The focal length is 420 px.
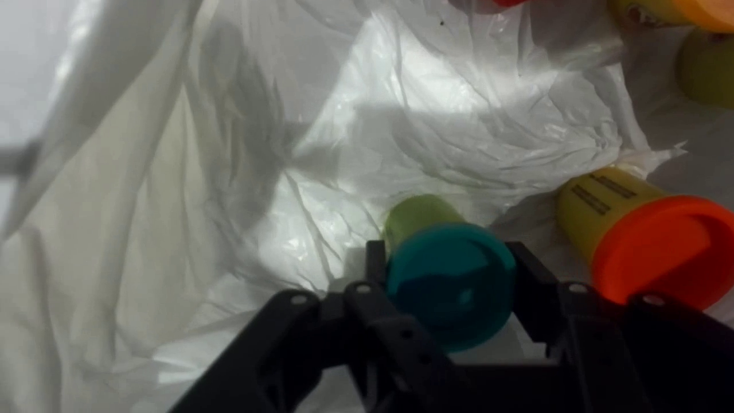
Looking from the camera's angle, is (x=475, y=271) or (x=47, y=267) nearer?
(x=475, y=271)

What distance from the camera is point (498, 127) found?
183 mm

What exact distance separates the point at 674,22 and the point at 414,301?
5.20 inches

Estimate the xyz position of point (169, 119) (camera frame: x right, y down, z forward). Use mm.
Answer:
(-82, -37, 173)

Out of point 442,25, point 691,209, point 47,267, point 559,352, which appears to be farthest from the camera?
point 47,267

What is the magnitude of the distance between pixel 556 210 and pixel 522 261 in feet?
0.197

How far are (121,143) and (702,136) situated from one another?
260mm

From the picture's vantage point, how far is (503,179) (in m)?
0.188

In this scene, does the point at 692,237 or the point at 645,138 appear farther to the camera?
the point at 645,138

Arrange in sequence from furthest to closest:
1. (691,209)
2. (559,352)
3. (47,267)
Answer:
(47,267), (691,209), (559,352)

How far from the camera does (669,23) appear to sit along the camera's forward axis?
15.0 centimetres

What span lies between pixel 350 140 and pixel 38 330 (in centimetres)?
19.6

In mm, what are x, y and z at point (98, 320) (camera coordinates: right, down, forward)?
(-141, 58, 220)

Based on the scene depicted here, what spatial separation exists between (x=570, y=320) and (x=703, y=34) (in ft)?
0.470

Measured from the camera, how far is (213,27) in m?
0.163

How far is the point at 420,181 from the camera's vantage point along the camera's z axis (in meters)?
0.188

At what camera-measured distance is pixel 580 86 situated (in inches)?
7.03

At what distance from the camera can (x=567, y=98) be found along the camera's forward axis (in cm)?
18.0

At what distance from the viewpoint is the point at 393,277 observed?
143 millimetres

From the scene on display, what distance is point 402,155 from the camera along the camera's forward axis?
18.5 centimetres

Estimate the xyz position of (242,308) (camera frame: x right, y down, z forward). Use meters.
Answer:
(-0.057, 0.045, 0.190)

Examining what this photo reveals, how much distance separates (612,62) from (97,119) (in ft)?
0.733

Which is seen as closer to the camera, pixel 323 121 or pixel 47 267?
pixel 323 121
